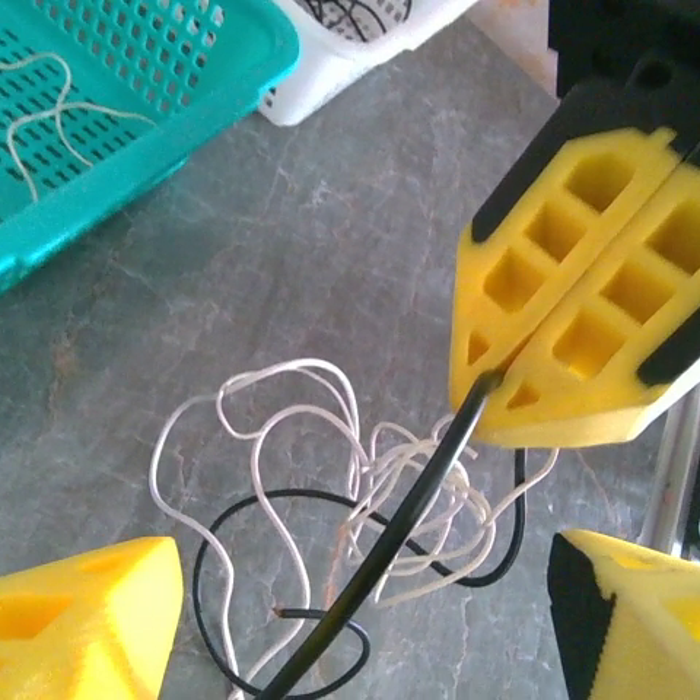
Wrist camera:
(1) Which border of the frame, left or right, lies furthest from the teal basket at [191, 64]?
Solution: Right
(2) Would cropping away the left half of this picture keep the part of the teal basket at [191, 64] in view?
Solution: No
